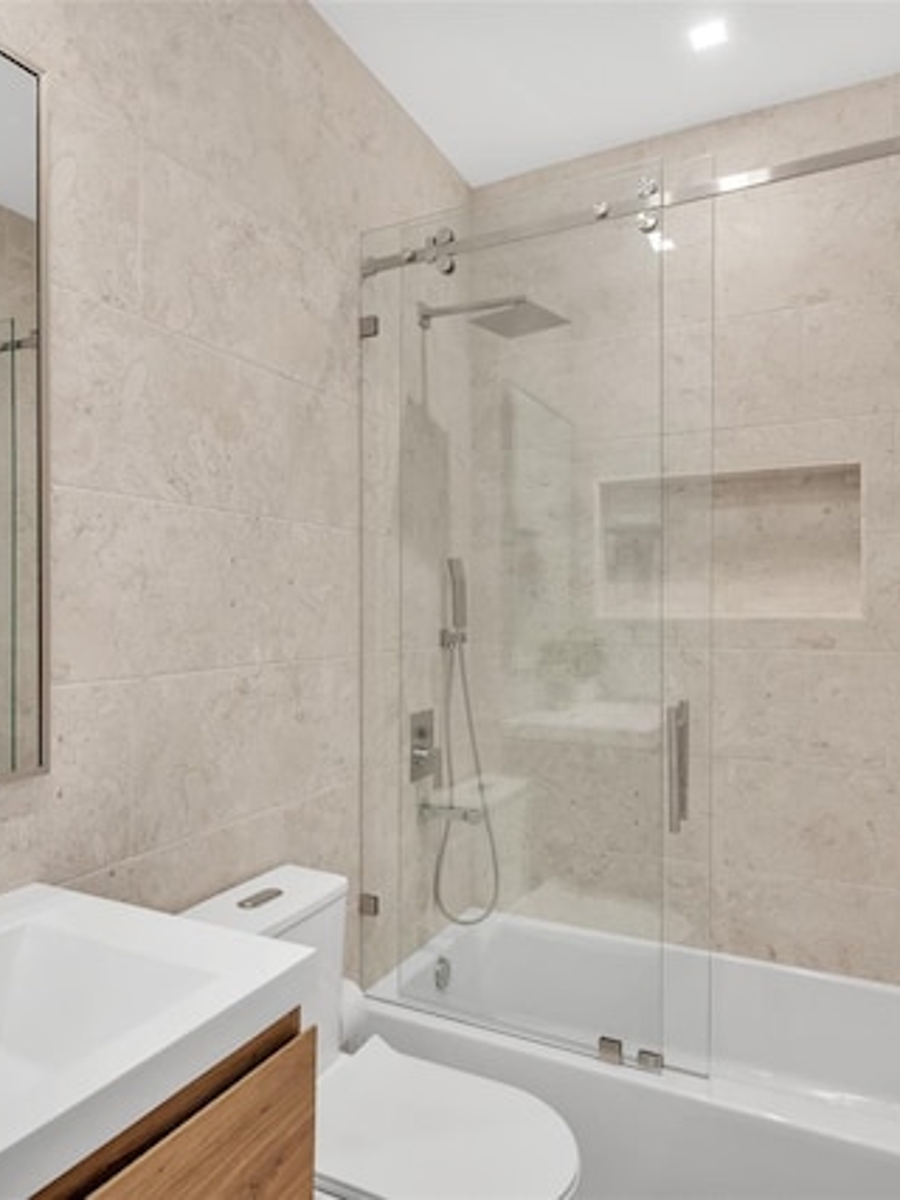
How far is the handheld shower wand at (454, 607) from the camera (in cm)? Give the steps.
Opposite edges: (454, 557), (454, 647)
Actual size ≈ 21.6 cm
Apparent size = 647 - 557 = 90 px
Focal length ≈ 860 px
Depth = focal length · actual size / apparent size = 860 · 21.6 / 90 = 206.4 cm
